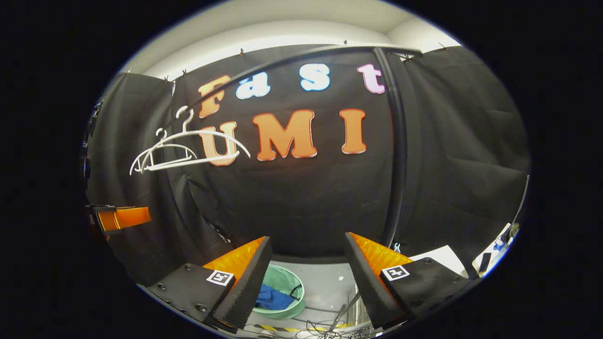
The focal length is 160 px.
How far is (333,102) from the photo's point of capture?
0.824m

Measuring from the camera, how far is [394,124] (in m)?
0.142

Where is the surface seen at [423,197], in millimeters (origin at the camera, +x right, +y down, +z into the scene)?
(921, 236, 849)

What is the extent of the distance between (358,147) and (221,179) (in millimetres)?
955

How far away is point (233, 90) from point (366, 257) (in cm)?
108.8

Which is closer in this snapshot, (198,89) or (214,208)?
(198,89)

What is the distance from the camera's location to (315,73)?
78.7cm

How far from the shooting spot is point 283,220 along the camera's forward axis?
3.477ft

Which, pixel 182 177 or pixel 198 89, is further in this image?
pixel 182 177

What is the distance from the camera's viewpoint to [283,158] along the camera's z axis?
934mm

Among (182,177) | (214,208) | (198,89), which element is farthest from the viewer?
(214,208)

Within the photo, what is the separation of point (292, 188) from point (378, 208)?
658 millimetres

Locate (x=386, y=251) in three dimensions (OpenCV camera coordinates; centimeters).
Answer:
(6.9, 7.5, 9.1)

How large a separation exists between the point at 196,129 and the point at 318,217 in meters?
1.118

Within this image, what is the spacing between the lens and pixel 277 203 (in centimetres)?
101.9

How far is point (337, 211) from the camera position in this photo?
102.9 cm

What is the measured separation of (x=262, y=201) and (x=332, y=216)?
0.520 meters

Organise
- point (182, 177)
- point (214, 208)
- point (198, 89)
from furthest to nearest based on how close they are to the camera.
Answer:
point (214, 208)
point (182, 177)
point (198, 89)

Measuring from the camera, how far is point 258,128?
88.3cm

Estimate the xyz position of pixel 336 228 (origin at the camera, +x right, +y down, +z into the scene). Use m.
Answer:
(0.272, 0.525, 1.079)

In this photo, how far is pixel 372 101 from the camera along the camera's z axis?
800 millimetres

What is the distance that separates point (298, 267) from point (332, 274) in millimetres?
328

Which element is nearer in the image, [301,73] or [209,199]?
[301,73]
